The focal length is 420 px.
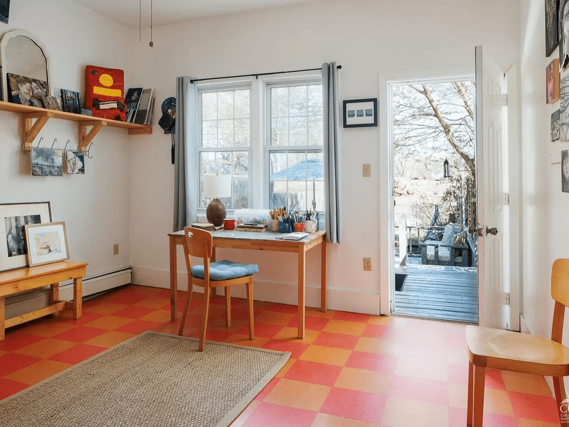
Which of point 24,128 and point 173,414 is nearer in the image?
point 173,414

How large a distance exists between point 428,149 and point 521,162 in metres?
3.91

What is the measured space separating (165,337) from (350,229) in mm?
1808

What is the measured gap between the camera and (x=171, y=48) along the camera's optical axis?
4408 millimetres

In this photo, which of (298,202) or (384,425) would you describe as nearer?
(384,425)

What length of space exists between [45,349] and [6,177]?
1.44 m

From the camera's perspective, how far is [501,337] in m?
1.96

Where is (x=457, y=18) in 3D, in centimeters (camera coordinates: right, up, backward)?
(139, 157, -341)

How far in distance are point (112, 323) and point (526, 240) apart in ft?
10.8

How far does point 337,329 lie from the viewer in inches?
132

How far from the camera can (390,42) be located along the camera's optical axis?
360cm

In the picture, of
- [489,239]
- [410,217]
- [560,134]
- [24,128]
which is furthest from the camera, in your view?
[410,217]

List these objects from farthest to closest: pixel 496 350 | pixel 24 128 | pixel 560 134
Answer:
pixel 24 128, pixel 560 134, pixel 496 350

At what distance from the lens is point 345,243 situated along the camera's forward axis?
3832 millimetres

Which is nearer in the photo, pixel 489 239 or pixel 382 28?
pixel 489 239

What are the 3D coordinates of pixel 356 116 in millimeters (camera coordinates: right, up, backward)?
(632, 852, -3696)

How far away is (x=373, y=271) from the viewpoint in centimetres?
374

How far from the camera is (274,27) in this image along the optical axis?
13.1 feet

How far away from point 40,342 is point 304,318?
203 centimetres

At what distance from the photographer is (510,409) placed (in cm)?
216

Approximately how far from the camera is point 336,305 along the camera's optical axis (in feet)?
12.7

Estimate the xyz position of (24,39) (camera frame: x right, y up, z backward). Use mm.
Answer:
(-2164, 1441, -3446)

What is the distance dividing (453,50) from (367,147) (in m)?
1.02
